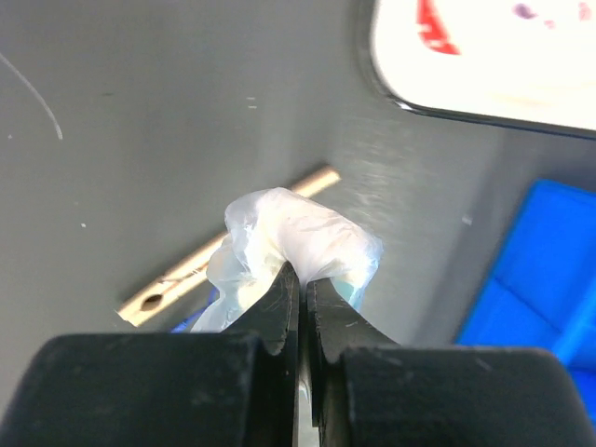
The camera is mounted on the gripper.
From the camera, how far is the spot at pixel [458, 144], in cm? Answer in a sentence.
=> The distance from the camera to the spot at pixel [458, 144] is 25.8 centimetres.
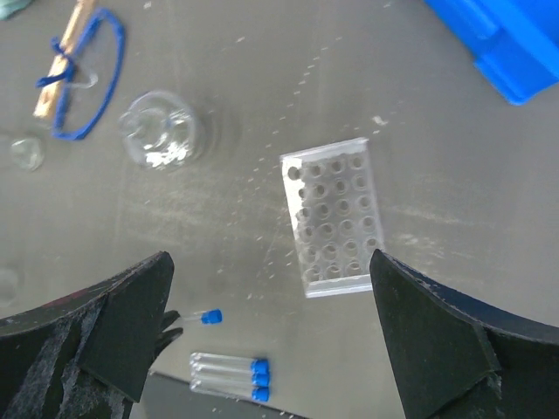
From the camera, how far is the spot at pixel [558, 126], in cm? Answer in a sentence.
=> The distance from the camera to the spot at pixel [558, 126] is 29.1 centimetres.
